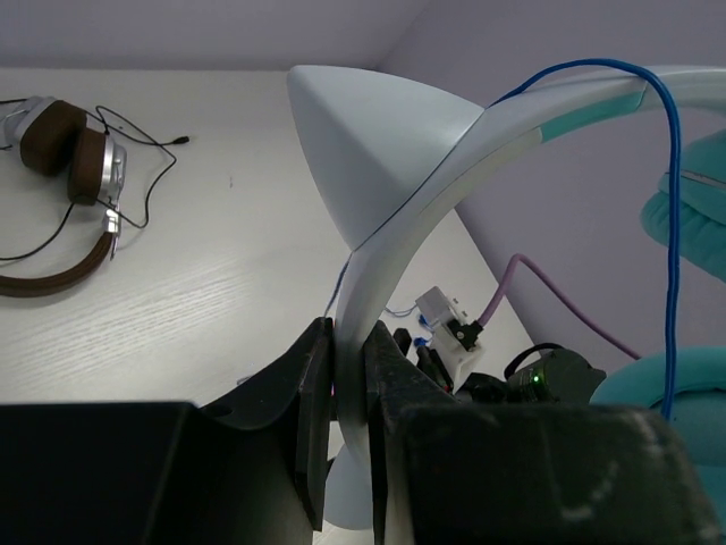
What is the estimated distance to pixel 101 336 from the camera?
44.2cm

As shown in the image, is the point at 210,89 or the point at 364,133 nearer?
the point at 364,133

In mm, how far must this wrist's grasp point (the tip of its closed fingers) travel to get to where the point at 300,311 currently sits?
453

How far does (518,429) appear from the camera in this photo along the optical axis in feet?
0.107

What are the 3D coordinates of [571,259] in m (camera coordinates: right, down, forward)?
(0.375, -0.036, 0.808)

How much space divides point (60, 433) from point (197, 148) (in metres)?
0.630

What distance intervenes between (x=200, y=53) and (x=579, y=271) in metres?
0.722

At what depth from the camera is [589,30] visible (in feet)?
2.219

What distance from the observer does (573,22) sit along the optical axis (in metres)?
0.686

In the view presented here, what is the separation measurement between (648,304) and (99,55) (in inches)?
35.36

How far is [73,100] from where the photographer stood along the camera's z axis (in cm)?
51.9

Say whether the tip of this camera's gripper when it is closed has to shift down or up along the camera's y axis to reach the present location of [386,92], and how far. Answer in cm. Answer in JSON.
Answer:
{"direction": "up", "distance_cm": 6.2}

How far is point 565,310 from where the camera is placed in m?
0.846

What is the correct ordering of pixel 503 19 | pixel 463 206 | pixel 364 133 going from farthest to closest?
pixel 463 206, pixel 503 19, pixel 364 133

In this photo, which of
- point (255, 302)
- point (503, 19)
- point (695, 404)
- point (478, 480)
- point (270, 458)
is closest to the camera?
point (478, 480)

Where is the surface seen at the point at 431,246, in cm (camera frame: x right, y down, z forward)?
(12.0, -5.9, 81.6)

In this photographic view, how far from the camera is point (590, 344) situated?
2.745ft

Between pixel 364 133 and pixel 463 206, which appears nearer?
pixel 364 133

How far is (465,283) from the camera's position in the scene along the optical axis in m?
0.835

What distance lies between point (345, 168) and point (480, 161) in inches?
1.27

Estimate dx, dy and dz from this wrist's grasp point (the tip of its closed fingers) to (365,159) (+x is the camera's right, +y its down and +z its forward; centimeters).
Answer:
(0.6, -4.4, -4.5)

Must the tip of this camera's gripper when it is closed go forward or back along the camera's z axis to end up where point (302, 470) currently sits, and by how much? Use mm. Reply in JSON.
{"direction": "back", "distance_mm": 70}

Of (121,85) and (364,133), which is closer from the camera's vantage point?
(364,133)

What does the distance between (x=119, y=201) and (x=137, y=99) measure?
0.526 ft

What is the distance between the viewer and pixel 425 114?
0.107 meters

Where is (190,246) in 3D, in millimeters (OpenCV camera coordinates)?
(-214, -39, 537)

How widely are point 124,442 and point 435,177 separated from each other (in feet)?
0.282
